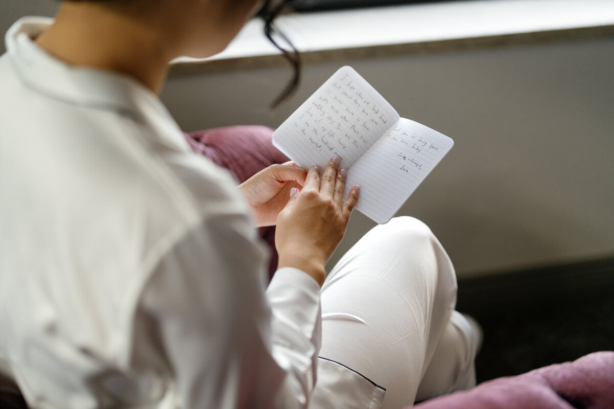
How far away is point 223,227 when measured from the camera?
307mm

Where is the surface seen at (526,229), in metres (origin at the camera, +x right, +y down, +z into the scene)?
(0.61, 0.07, 1.27)

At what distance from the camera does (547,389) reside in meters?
0.45

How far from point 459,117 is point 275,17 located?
795mm

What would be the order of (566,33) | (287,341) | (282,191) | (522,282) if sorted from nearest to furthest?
1. (287,341)
2. (282,191)
3. (566,33)
4. (522,282)

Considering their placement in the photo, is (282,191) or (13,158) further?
(282,191)

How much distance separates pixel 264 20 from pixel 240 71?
2.03 ft

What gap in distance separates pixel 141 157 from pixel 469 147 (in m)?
1.03

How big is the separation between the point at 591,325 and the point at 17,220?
1.31 metres

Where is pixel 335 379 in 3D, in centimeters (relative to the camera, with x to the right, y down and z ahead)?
(4, 22, 59)

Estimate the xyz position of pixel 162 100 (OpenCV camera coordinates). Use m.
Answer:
(-0.35, -0.25, 1.13)

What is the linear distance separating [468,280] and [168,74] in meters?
0.97

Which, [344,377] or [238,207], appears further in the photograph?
[344,377]

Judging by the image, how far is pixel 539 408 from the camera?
0.42 meters

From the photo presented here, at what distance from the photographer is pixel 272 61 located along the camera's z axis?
1.07 metres

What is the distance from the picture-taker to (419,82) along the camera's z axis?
1.11 metres

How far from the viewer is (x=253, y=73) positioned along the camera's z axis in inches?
42.9

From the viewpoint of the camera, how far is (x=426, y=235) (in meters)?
0.79

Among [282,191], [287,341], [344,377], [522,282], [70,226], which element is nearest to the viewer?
[70,226]

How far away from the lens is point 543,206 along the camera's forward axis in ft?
4.08

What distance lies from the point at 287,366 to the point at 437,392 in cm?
52

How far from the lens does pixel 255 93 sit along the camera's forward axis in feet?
3.67

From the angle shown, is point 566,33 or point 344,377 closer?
point 344,377
